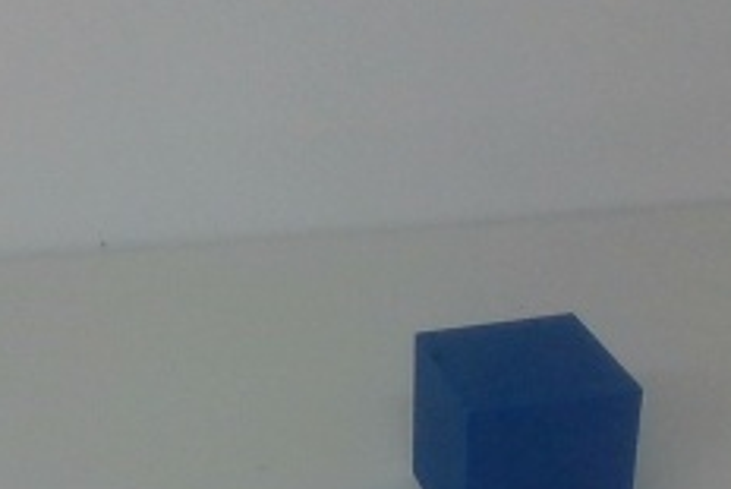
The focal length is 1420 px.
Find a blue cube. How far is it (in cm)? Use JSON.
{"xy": [524, 427], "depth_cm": 39.4}
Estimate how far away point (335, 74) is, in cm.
60.2
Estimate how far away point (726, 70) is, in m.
0.61
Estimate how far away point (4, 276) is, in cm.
63.3
